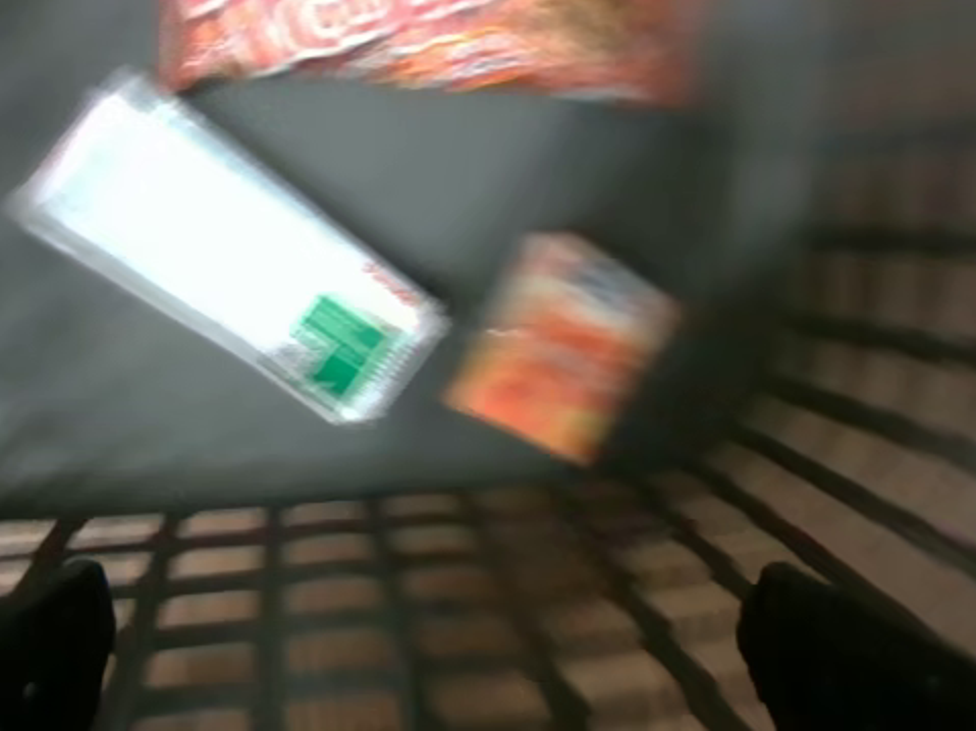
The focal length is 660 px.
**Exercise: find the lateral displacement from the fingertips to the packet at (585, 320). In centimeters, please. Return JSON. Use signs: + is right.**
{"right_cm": 5.9}

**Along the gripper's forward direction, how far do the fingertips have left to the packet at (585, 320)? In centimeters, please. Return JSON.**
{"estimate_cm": 15.2}

